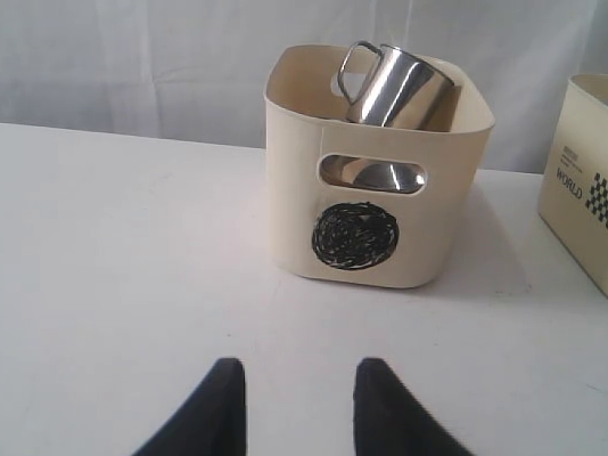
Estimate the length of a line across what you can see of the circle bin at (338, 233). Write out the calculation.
True size ≈ 15.7 cm
Opposite edges: (266, 155), (472, 179)
Size in pixels = √((472 - 266)² + (179 - 155)²) = 207 px
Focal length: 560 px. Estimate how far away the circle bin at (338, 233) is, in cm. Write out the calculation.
Depth = focal length × true size / size in pixels = 560 × 15.7 / 207 = 42.5 cm
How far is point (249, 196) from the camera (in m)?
0.600
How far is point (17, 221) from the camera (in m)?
0.518
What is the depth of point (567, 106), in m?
0.558
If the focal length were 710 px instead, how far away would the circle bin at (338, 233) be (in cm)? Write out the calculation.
Depth = focal length × true size / size in pixels = 710 × 15.7 / 207 = 53.9 cm
